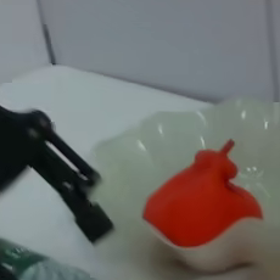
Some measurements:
### In this picture, how far from the camera is point <56, 174>?
0.411m or so.

### Point <51, 167> or point <212, 256>, which one's closer?
Going with point <51, 167>.

### Distance of point <278, 12> from the lens?
Its depth is about 0.693m.

### How much distance lies between point <36, 28> and point <154, 223>, point to point?
They're about 0.568m apart.

### What's the camera depth reading for point <118, 175>?
0.592m from the camera.

### Along the viewing direction, how far away is point <36, 28>?
It's 1.012m away.

